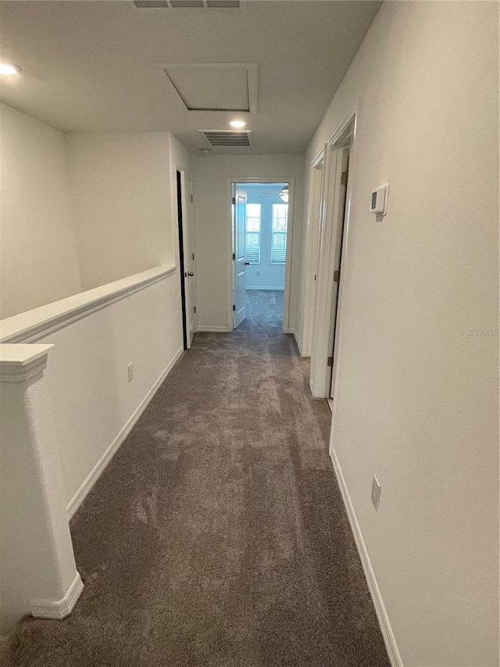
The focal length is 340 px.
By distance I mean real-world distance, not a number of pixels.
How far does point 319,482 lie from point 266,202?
6751 mm

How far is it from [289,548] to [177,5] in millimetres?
2393

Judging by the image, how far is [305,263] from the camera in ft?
12.7

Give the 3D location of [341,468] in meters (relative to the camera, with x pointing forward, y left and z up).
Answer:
(1.94, -0.52, -0.77)

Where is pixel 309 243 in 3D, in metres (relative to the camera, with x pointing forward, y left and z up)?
(3.69, -0.65, 0.97)

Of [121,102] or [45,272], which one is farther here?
[45,272]

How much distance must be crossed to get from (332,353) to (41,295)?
2.71 metres

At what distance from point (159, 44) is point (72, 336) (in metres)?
1.53

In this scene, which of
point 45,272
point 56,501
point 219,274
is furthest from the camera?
point 219,274

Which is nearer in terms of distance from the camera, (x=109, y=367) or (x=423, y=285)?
(x=423, y=285)

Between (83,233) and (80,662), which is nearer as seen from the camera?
(80,662)

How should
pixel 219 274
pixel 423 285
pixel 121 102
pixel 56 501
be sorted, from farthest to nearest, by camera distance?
1. pixel 219 274
2. pixel 121 102
3. pixel 56 501
4. pixel 423 285

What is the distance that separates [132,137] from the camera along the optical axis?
337cm

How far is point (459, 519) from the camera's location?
0.79 metres

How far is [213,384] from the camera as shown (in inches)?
129

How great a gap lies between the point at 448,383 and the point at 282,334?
4.06 m

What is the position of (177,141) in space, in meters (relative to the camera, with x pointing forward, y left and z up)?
(3.65, 0.77, 2.06)

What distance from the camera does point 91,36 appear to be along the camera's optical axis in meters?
1.65

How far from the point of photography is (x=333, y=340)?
2941 mm

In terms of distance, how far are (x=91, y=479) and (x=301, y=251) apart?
3.45 meters

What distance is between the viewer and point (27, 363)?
104cm

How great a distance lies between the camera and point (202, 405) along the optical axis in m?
2.87

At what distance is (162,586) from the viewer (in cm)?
139
